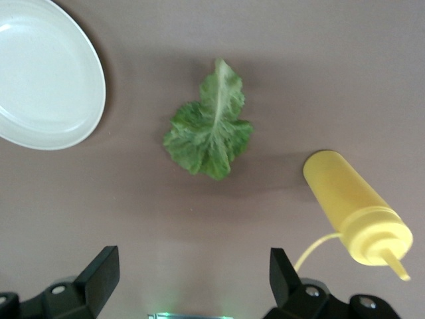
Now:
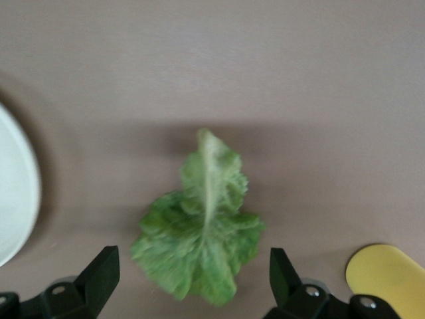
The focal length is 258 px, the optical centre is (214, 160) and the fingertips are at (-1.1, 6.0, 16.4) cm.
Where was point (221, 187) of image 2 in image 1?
[227, 99]
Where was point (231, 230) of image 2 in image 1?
[231, 130]
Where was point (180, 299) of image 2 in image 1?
[193, 174]
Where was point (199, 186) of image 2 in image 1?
[212, 98]
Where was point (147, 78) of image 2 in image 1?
[182, 16]
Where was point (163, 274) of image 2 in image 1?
[182, 157]
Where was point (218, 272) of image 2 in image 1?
[219, 157]
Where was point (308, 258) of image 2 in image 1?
[279, 156]
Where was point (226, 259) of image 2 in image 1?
[225, 150]
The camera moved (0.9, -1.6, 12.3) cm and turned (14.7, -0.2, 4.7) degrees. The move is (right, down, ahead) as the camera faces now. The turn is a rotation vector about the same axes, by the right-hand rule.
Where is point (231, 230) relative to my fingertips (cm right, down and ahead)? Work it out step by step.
Same point in image 1: (231, 130)
Lens distortion: small
Corrected for the turn = (231, 130) rotated by (-14.7, 0.2, -4.7) degrees = (232, 195)
Disparity in y = 195 - 230 = -35 px
Pixels from centre = 195 - 160 = 35 px
Depth = (focal length * move down - pixels from centre * move ahead) / disparity = (258 * (-1.6) - 35 * 12.3) / (-35) = (-412.8 - 430.5) / (-35) = -843.3 / (-35) = 24.1 cm
Right of the camera = (x - centre x) * depth / focal length = (231 - 214) * 24.1 / 258 = 1.6 cm
Down from the camera = (y - centre y) * depth / focal length = (230 - 160) * 24.1 / 258 = 6.5 cm
From the fingertips = (right, down, depth) - fingertips = (1.6, 6.5, 24.1) - (-1.1, 6.0, 16.4) = (2.7, 0.5, 7.7) cm
Between the fingers? no
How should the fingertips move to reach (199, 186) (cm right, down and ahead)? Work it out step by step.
Same point in image 1: (212, 98)
Lens distortion: small
Corrected for the turn = (212, 98) rotated by (-14.7, 0.2, -4.7) degrees = (211, 166)
Disparity in y = 166 - 186 = -20 px
Pixels from centre = 166 - 160 = 6 px
Depth = (focal length * move down - pixels from centre * move ahead) / disparity = (258 * (-1.6) - 6 * 12.3) / (-20) = (-412.8 - 73.8) / (-20) = -486.6 / (-20) = 24.3 cm
Right of the camera = (x - centre x) * depth / focal length = (199 - 214) * 24.3 / 258 = -1.4 cm
Down from the camera = (y - centre y) * depth / focal length = (186 - 160) * 24.3 / 258 = 2.4 cm
From the fingertips = (right, down, depth) - fingertips = (-1.4, 2.4, 24.3) - (-1.1, 6.0, 16.4) = (-0.3, -3.6, 7.9) cm
Between the fingers? no
